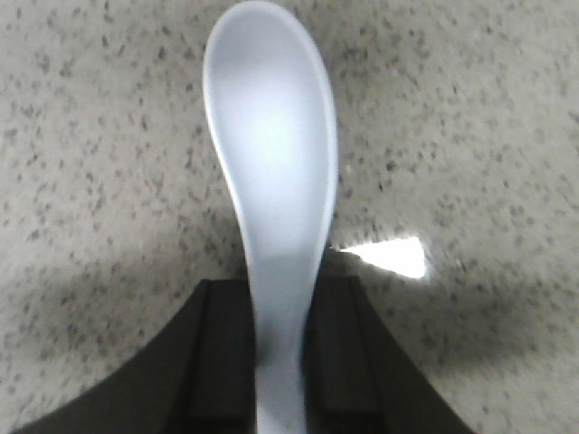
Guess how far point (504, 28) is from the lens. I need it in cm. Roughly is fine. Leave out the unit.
13
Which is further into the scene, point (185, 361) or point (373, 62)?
point (373, 62)
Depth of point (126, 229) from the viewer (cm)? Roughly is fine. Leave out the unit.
14
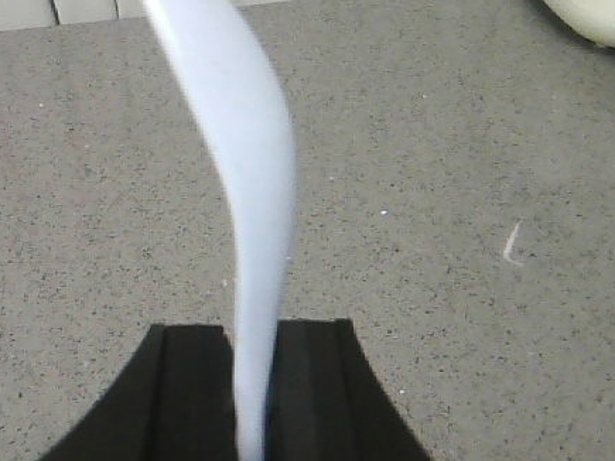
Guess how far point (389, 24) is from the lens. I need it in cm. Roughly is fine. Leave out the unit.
71
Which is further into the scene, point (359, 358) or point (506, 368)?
point (506, 368)
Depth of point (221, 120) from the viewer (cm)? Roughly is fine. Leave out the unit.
10
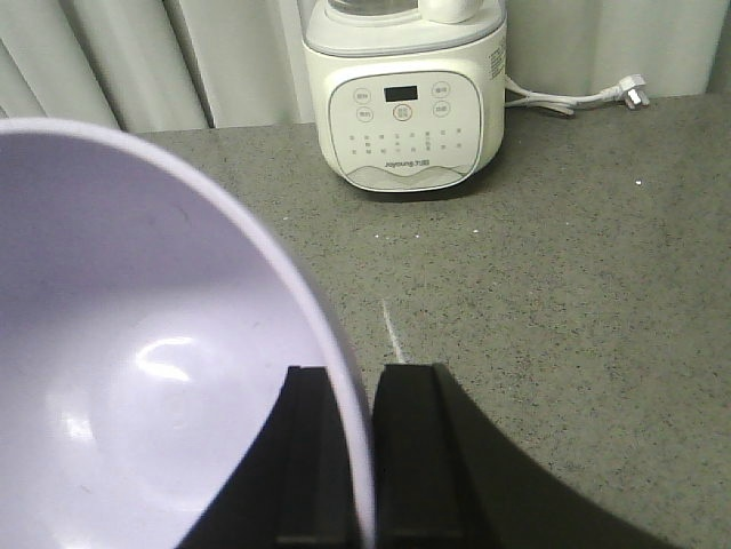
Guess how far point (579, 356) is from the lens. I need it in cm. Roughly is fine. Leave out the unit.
45
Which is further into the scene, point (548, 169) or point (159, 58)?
point (159, 58)
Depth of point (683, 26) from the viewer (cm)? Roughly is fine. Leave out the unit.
65
